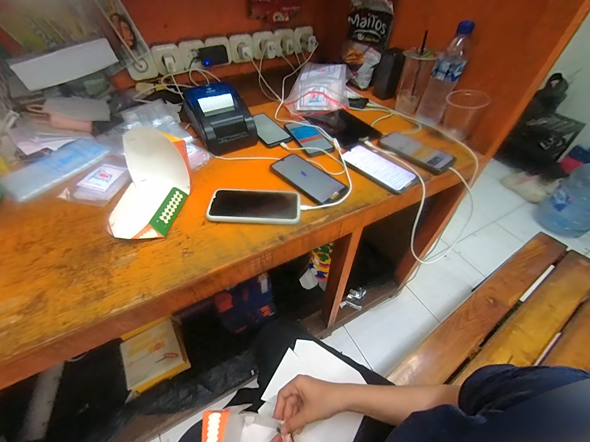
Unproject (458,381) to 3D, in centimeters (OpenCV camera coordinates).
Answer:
(42.4, 41.7, 64.9)

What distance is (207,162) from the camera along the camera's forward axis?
58.2 centimetres

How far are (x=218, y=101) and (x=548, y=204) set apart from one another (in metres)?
1.953

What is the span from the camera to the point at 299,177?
0.537 m

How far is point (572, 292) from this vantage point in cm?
77.9

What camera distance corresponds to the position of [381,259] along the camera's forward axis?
1.140 m

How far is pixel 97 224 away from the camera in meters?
0.458

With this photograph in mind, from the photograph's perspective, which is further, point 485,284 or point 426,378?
point 485,284

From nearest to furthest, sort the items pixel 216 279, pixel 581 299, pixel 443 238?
pixel 216 279 < pixel 581 299 < pixel 443 238

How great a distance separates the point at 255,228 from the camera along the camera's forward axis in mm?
450

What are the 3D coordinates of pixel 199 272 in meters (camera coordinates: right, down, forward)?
(-0.149, 0.081, 0.392)

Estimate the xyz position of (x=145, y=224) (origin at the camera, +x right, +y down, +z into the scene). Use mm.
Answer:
(-254, 6, 425)

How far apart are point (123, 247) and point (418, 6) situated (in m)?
1.020

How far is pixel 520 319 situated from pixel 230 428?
0.820 meters

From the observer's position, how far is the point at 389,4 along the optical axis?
71.6 cm

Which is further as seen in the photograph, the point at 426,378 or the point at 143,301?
the point at 426,378

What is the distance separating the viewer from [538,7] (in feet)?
1.561

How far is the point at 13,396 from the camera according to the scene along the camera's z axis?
2.665 ft

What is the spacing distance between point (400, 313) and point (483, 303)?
47.0 centimetres

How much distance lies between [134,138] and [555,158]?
2.329m

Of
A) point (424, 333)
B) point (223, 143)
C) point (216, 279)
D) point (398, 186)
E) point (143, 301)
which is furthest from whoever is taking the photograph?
point (424, 333)

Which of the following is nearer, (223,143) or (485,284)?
(223,143)

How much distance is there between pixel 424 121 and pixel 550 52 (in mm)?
280
